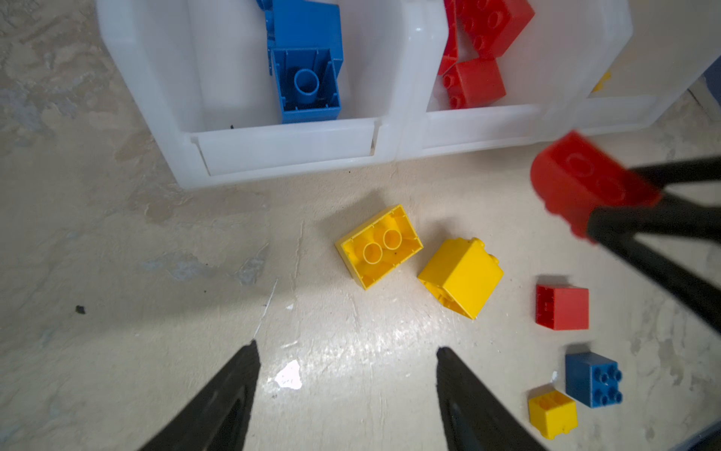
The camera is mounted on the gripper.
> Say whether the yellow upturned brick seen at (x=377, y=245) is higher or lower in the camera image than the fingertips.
Higher.
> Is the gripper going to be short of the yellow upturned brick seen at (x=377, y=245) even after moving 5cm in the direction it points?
Yes.
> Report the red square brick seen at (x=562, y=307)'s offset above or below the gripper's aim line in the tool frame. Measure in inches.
2.6in down.
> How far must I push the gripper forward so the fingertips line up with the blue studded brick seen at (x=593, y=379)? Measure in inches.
2.5in.
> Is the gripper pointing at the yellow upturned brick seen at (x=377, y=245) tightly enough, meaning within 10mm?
No.
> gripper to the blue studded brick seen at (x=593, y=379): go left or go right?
Right.
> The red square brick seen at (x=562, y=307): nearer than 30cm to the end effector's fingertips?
Yes.
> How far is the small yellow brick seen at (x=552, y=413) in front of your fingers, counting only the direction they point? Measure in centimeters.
4.9cm.
